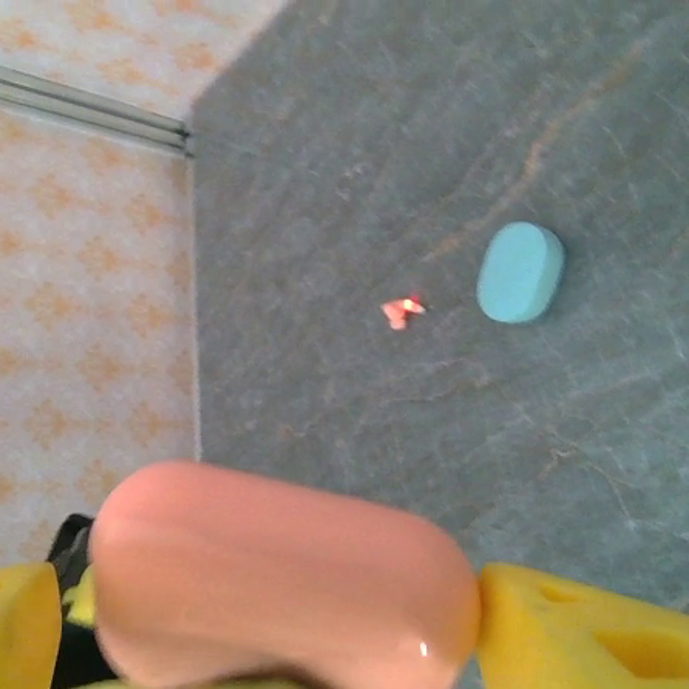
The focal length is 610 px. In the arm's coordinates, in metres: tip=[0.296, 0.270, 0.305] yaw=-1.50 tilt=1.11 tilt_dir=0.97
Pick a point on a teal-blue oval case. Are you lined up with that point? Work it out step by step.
Teal-blue oval case: at (521, 272)
Where the gripper would land if lowered vertically: (268, 592)
Gap right in the picture ≈ -0.127 m, after correcting for the viewing angle (in raw pixels, the point is right of the landing spot)
Gap up in the picture ≈ 0.123 m
Picture right, in the arm's axes = (cos(yaw), sin(yaw)) = (cos(-1.50), sin(-1.50)) = (0.071, -0.997)
Picture up, in the arm's axes = (-sin(yaw), cos(yaw)) = (0.997, 0.071)
Move = gap right · picture right + gap up · picture up = -0.127 · (0.071, -0.997) + 0.123 · (0.997, 0.071) = (0.114, 0.135) m
Goal = tip + move = (0.296, 0.270) + (0.114, 0.135) = (0.410, 0.405) m
Length of the move = √(0.114² + 0.135²) = 0.177 m
Lined up (within 0.02 m)? 0.177 ≥ 0.02, so no
